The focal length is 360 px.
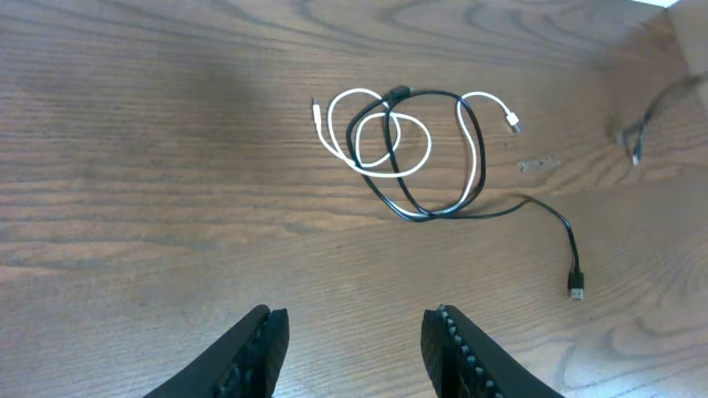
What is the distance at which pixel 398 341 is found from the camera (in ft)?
1.12

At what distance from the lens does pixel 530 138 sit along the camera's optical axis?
48.3cm

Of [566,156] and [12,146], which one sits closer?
[12,146]

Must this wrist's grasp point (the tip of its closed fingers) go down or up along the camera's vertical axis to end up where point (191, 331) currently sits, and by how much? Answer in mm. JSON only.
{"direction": "down", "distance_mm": 69}

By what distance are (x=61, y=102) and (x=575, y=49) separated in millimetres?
680

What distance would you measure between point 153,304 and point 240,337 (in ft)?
0.80

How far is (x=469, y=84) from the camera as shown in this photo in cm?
46.2

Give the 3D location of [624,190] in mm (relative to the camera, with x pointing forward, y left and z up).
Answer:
(539, -405, 14)

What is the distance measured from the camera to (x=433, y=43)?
45.4 centimetres

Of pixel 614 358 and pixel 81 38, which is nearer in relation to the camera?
pixel 81 38

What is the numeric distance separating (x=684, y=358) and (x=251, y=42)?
0.69 metres

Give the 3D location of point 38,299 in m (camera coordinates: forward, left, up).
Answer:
(0.247, 0.222, -0.069)

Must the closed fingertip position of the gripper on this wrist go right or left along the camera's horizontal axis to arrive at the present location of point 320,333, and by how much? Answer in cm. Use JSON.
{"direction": "left", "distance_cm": 3.2}

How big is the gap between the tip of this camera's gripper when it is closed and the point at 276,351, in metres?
0.02

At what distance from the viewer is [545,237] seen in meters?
0.45

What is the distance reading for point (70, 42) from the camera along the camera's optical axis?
29.2 cm

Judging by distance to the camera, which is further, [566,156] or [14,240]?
[566,156]

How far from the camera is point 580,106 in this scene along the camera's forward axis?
54.5 cm

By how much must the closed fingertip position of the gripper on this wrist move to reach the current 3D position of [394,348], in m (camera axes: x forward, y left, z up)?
(0.244, -0.036, -0.108)

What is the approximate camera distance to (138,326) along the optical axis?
10.47 inches

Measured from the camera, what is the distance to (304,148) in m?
0.35

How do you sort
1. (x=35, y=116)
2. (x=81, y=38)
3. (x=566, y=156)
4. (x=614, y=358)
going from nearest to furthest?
(x=35, y=116)
(x=81, y=38)
(x=614, y=358)
(x=566, y=156)

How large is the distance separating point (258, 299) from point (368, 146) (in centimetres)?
18.7

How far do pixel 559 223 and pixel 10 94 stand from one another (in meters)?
0.57

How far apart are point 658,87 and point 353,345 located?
2.393 ft

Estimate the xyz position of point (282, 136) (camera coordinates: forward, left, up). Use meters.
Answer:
(0.346, 0.072, 0.061)

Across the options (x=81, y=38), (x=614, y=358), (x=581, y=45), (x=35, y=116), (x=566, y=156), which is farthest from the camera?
(x=581, y=45)
